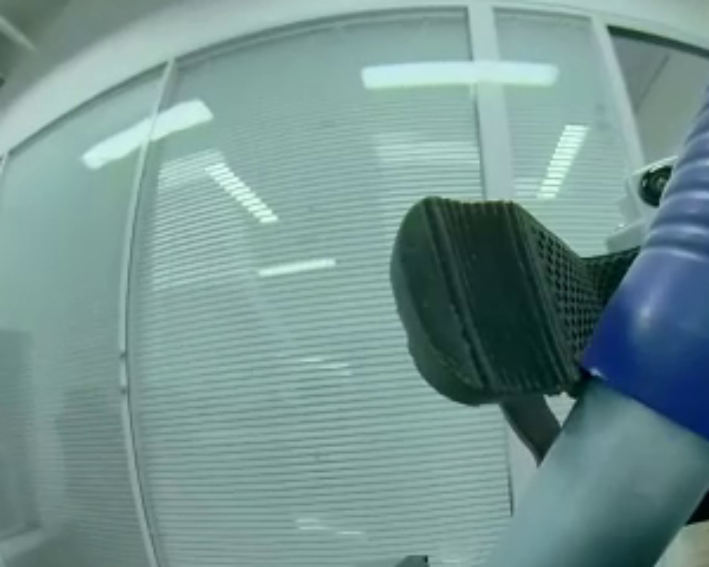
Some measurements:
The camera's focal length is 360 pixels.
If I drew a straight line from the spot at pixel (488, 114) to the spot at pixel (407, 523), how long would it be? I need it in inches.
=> 52.4
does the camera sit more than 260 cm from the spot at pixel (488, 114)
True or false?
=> false
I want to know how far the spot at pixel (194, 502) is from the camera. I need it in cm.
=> 106.9
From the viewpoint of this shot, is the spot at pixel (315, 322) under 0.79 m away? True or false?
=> false
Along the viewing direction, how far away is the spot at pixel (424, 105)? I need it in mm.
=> 1219
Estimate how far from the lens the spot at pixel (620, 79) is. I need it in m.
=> 1.079
